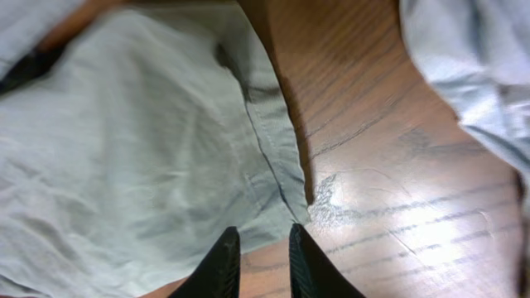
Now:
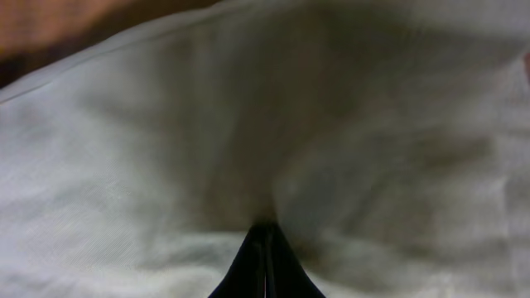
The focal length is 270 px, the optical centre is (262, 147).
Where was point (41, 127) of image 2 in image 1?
[120, 50]
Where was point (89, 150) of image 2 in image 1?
[148, 59]
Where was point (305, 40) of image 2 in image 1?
out of view
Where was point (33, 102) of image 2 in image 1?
[115, 35]
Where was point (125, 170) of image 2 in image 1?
[169, 69]
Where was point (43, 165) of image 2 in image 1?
[121, 74]
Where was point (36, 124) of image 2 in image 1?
[117, 49]
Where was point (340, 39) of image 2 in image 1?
out of view
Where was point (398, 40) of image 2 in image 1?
out of view
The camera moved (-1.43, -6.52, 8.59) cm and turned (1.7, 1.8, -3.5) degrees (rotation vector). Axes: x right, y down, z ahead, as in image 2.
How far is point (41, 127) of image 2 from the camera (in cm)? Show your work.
Same point in image 1: (120, 50)
Lens distortion: small
With the camera's turn undone = (120, 50) rotated by (-1.7, -1.8, 3.5) degrees = (117, 49)
Shift in y = 49 - 127 = -78 px
Pixels from centre = 49 - 147 = -98 px
Depth = (focal length * move down - pixels from centre * move ahead) / shift = (270 * (-6.52) - (-98) * 8.59) / (-78) = (-1760.4 - (-841.82)) / (-78) = -918.58 / (-78) = 11.8 cm
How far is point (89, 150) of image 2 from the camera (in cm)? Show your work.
Same point in image 1: (148, 59)
Lens distortion: small
With the camera's turn undone = (148, 59) rotated by (-1.7, -1.8, 3.5) degrees = (144, 60)
Shift in y = 60 - 150 = -90 px
Pixels from centre = 60 - 147 = -87 px
Depth = (focal length * move down - pixels from centre * move ahead) / shift = (270 * (-6.52) - (-87) * 8.59) / (-90) = (-1760.4 - (-747.33)) / (-90) = -1013.07 / (-90) = 11.3 cm
